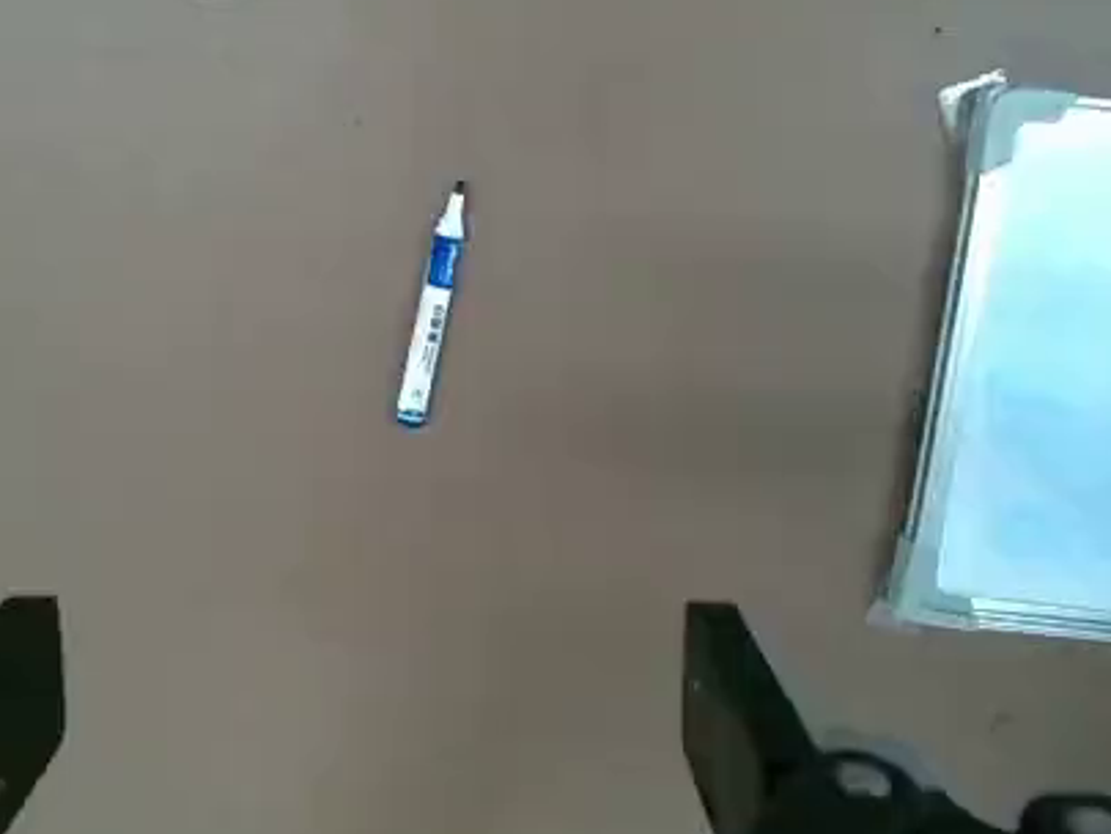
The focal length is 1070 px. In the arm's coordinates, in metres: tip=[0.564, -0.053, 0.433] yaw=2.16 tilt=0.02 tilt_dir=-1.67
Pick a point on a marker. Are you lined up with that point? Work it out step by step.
Marker: pixel (451, 231)
Going straight down, the gripper lands at: (446, 278)
Offset right in the picture ≈ 0.003 m
Offset up in the picture ≈ 0.026 m
Picture right, in the arm's axes = (cos(yaw), sin(yaw)) = (cos(2.16), sin(2.16)) = (-0.556, 0.831)
Picture up, in the arm's axes = (-sin(yaw), cos(yaw)) = (-0.831, -0.556)
Move = offset right × picture right + offset up × picture up = 0.003 × (-0.556, 0.831) + 0.026 × (-0.831, -0.556) = (-0.023, -0.012) m
Target = tip + move = (0.564, -0.053) + (-0.023, -0.012) = (0.541, -0.065) m
Length of the move = √((-0.023)² + (-0.012)²) = 0.026 m
Lined up (within 0.02 m)? 0.026 ≥ 0.02, so no
